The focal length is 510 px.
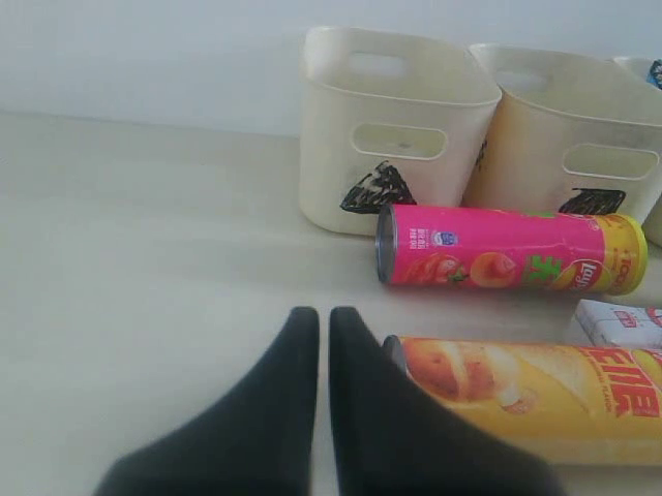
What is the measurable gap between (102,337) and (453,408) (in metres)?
0.235

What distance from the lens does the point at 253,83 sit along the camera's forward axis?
639 mm

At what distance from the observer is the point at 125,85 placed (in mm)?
640

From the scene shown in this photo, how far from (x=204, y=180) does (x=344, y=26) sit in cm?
24.5

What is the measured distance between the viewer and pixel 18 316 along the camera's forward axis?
0.357m

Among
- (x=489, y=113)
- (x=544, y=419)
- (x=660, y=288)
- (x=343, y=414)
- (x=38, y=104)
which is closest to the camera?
(x=343, y=414)

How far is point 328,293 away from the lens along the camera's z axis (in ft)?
1.361

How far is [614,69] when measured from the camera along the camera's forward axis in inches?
22.33

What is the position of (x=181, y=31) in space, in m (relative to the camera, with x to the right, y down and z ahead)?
(-0.174, -0.228, 0.606)

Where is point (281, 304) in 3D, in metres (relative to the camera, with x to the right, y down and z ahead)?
(-0.037, 0.063, 0.398)

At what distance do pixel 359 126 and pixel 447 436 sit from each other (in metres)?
0.367

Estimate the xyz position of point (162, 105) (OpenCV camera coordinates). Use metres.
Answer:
(-0.212, -0.152, 0.654)

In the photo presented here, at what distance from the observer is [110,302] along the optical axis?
379mm

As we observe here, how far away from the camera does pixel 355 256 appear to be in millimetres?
464

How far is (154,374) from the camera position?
329 millimetres

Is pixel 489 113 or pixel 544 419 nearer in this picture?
pixel 544 419

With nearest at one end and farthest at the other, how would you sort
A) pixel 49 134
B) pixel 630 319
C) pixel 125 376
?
1. pixel 125 376
2. pixel 630 319
3. pixel 49 134

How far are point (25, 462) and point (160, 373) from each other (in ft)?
0.276

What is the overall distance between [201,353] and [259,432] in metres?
0.301

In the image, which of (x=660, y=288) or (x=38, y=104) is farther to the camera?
(x=38, y=104)

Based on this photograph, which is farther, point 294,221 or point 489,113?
point 294,221

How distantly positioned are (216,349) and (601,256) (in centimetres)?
30.8

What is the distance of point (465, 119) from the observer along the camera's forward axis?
16.17 inches
